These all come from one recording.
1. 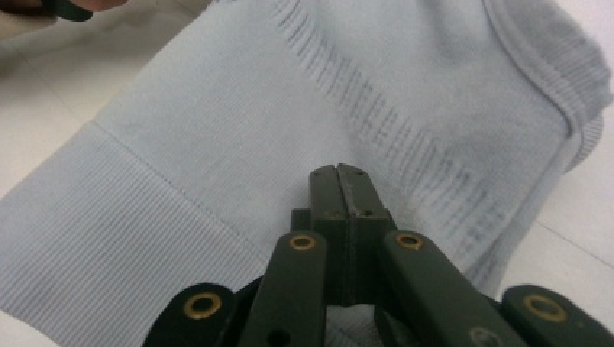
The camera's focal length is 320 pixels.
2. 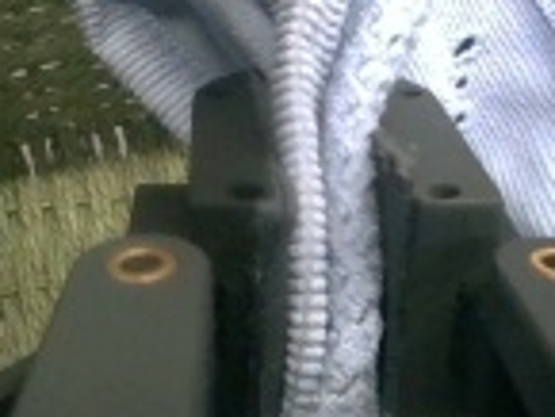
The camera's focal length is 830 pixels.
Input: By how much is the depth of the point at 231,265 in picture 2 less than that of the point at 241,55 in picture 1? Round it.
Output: 0.03 meters
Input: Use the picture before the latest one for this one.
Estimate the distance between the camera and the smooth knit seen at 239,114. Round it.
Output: 0.11 meters
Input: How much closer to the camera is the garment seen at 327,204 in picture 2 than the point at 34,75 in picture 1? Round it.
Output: 0.10 meters
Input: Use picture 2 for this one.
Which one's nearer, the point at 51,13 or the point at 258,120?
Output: The point at 258,120
